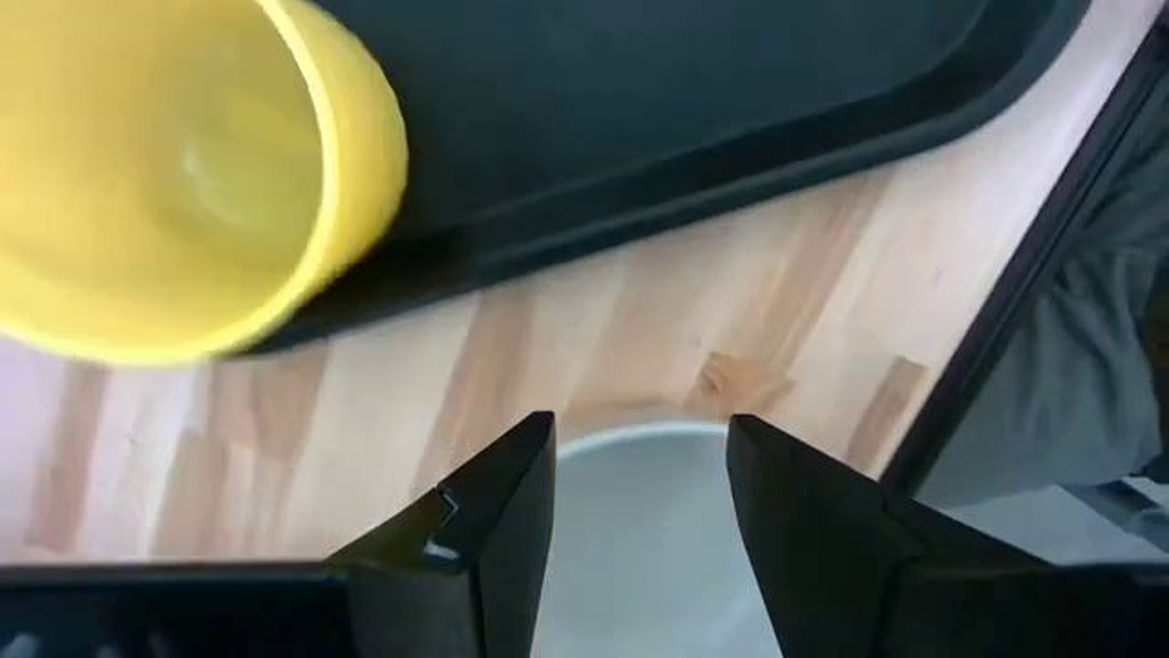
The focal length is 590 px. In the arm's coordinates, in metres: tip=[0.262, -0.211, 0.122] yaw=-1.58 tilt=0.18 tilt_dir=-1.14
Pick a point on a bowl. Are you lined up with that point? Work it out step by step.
Bowl: pixel (638, 530)
Going straight down, the gripper lands at: (563, 299)
Error right in the picture ≈ 0.033 m
Error up in the picture ≈ -0.111 m
Picture right, in the arm's axes = (cos(yaw), sin(yaw)) = (cos(-1.58), sin(-1.58)) = (-0.009, -1.000)
Picture up, in the arm's axes = (-sin(yaw), cos(yaw)) = (1.000, -0.009)
Move = error right × picture right + error up × picture up = 0.033 × (-0.009, -1.000) + (-0.111) × (1.000, -0.009) = (-0.111, -0.032) m
Goal = tip + move = (0.262, -0.211) + (-0.111, -0.032) = (0.151, -0.243) m
Length of the move = √((-0.111)² + (-0.032)²) = 0.116 m
Lined up (within 0.02 m)? 0.116 ≥ 0.02, so no
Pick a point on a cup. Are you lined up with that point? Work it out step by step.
Cup: pixel (183, 183)
Going straight down, the gripper lands at: (563, 299)
Error right in the picture ≈ -0.126 m
Error up in the picture ≈ 0.045 m
Picture right, in the arm's axes = (cos(yaw), sin(yaw)) = (cos(-1.58), sin(-1.58)) = (-0.009, -1.000)
Picture up, in the arm's axes = (-sin(yaw), cos(yaw)) = (1.000, -0.009)
Move = error right × picture right + error up × picture up = -0.126 × (-0.009, -1.000) + 0.045 × (1.000, -0.009) = (0.046, 0.126) m
Goal = tip + move = (0.262, -0.211) + (0.046, 0.126) = (0.308, -0.085) m
Length of the move = √(0.046² + 0.126²) = 0.134 m
Lined up (within 0.02 m)? 0.134 ≥ 0.02, so no
